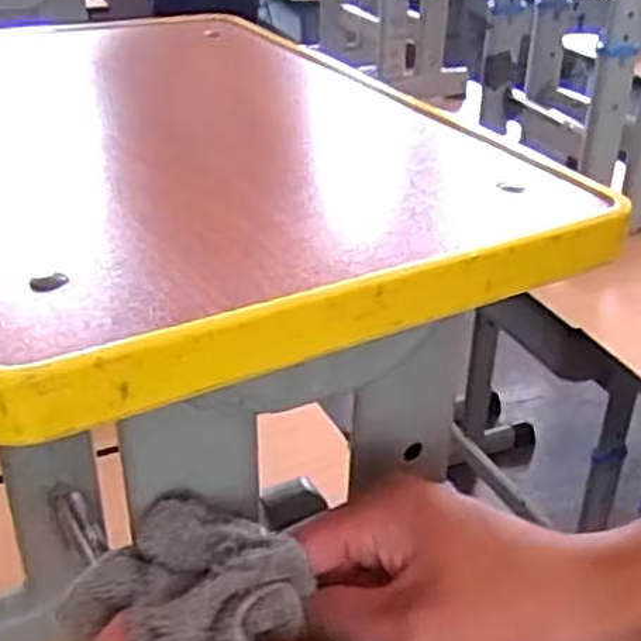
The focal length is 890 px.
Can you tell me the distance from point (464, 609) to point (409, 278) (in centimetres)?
10.6

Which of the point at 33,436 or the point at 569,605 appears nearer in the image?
the point at 33,436

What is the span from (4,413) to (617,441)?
1132 mm

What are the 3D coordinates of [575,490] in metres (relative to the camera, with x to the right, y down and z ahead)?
(0.509, 0.340, 1.720)

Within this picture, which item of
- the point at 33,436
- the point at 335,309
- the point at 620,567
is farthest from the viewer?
the point at 620,567

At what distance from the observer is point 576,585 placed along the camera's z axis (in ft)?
0.936

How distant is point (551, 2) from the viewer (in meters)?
1.299

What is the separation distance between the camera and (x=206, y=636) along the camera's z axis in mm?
272

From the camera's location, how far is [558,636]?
275 mm

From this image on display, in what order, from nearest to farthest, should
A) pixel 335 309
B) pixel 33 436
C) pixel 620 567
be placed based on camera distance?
pixel 33 436
pixel 335 309
pixel 620 567

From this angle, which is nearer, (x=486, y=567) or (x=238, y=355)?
(x=238, y=355)

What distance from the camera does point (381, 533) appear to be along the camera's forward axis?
30.0 centimetres

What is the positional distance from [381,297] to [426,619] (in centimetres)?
10.4

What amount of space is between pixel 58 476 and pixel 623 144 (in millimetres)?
929

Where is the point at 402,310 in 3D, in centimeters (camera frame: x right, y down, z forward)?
(2.6, -0.3, 27.5)

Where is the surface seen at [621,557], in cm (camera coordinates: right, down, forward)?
(10.3, 8.1, 29.1)

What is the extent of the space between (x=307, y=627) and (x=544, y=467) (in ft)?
4.988

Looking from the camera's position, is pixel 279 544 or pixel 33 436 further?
pixel 279 544

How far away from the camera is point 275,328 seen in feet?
0.826

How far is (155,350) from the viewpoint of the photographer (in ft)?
0.770

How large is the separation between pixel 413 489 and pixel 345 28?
5.247 ft

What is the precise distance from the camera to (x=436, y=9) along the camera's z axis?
5.481ft

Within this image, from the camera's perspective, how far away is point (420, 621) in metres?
0.278
